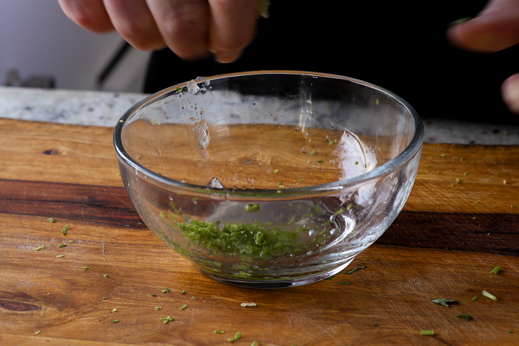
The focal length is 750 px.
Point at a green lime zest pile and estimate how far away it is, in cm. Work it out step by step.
Position in the image: (242, 238)
Endpoints: (171, 225), (304, 246)
Apparent size = √((304 − 171)² + (246 − 225)²) = 135 px
Real size ≈ 5.9 cm
Depth = focal length × real size / apparent size = 750 × 5.9 / 135 = 32.8 cm
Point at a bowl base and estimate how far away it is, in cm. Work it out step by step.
Position in the image: (277, 283)
Endpoints: (200, 270), (350, 262)
Apparent size = √((350 − 200)² + (270 − 262)²) = 150 px
Real size ≈ 6.9 cm
Depth = focal length × real size / apparent size = 750 × 6.9 / 150 = 34.5 cm
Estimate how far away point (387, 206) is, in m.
0.33
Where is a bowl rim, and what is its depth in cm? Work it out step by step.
Position in the image: (269, 192)
Endpoints: (115, 148), (422, 140)
Apparent size = √((422 − 115)² + (148 − 140)²) = 307 px
Real size ≈ 12.8 cm
Depth = focal length × real size / apparent size = 750 × 12.8 / 307 = 31.3 cm
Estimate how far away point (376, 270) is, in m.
0.35
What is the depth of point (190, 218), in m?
0.33
